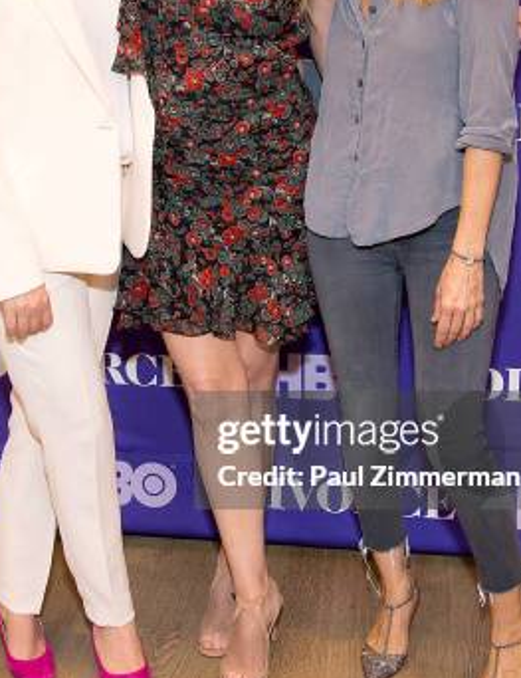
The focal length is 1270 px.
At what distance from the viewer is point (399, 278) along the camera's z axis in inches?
94.3

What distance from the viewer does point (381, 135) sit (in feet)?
7.27

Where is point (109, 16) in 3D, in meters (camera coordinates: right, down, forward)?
(-0.28, -0.59, 2.30)

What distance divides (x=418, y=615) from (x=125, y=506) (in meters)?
0.77

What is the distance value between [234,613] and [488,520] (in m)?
0.64

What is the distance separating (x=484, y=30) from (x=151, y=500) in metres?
1.54

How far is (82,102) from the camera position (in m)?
2.19

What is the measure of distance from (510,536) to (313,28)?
103 centimetres

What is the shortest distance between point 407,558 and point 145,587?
25.8 inches

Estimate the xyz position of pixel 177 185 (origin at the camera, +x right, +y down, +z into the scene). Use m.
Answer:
(-0.16, -0.29, 2.39)

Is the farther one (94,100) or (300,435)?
(300,435)

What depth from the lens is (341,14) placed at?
7.47ft

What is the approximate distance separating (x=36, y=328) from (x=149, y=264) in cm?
30

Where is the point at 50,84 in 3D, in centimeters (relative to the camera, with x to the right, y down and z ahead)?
(-36, -44, 218)

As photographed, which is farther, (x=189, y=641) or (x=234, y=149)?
(x=189, y=641)

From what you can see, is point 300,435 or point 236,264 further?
point 300,435

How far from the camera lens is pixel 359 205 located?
7.42ft

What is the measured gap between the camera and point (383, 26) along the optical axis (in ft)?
7.13

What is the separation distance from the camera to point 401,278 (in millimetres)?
2405

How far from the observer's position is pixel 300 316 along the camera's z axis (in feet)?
8.19

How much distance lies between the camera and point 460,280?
222cm
